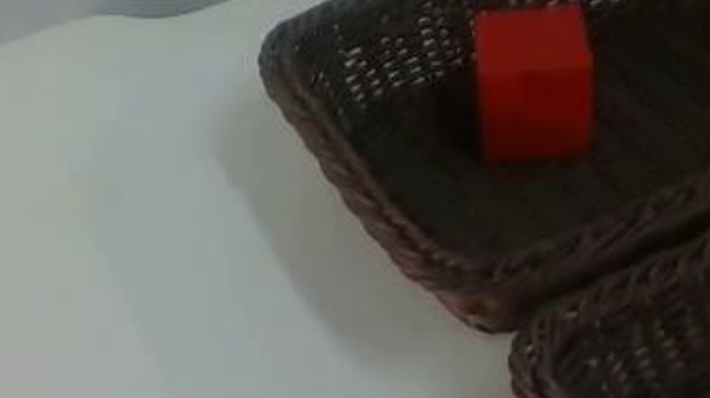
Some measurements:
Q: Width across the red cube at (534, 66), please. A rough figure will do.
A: Roughly 0.05 m.
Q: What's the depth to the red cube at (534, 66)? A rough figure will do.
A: Roughly 0.56 m.
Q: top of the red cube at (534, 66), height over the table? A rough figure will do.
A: Roughly 0.07 m.
